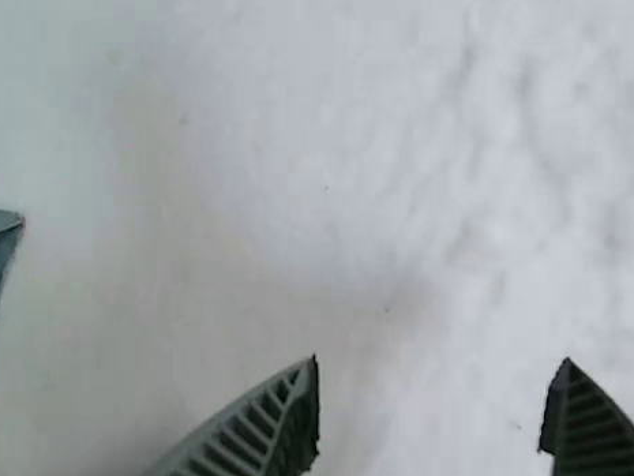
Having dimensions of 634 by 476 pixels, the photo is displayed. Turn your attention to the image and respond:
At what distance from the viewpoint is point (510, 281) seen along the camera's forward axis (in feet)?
0.51

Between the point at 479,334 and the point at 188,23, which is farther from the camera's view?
the point at 188,23

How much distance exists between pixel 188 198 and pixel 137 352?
4.4 cm

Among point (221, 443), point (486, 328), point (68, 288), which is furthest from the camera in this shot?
point (68, 288)

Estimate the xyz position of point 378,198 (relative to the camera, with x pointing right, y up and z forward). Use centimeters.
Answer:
(1.6, 1.1, 16.6)

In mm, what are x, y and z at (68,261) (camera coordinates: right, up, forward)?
(-69, -7, 177)

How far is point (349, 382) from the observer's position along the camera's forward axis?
0.517ft

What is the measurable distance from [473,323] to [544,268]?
23mm

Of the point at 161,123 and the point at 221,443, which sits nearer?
the point at 221,443

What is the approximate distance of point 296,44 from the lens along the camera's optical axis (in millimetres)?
178

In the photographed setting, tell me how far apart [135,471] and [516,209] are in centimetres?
12.0

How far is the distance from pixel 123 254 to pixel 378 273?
7.1 cm

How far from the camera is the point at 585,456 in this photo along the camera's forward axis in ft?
0.31

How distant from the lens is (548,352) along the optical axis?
0.15 meters

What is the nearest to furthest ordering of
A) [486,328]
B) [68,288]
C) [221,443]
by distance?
1. [221,443]
2. [486,328]
3. [68,288]

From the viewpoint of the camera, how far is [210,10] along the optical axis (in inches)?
7.25

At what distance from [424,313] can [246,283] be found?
0.05m

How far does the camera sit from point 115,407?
16.6 cm

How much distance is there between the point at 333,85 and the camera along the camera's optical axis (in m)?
0.17

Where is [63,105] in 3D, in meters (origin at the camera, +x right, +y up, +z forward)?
(-0.074, 0.039, 0.186)

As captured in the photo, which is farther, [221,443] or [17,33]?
[17,33]

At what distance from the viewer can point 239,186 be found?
17.3cm

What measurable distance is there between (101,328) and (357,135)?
8.7cm
